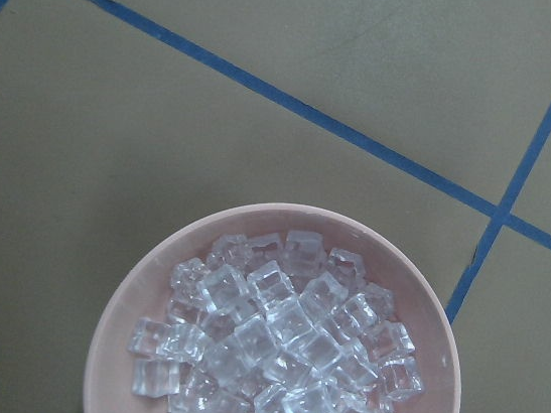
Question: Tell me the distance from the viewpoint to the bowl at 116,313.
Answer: approximately 25.7 centimetres

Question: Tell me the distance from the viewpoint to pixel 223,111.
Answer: approximately 35.3 centimetres

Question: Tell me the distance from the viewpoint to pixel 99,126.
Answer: approximately 35.2 centimetres

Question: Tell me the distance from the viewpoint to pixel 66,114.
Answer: approximately 35.2 centimetres

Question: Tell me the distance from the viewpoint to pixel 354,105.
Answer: approximately 35.4 centimetres

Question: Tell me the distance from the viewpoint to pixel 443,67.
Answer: approximately 35.6 centimetres

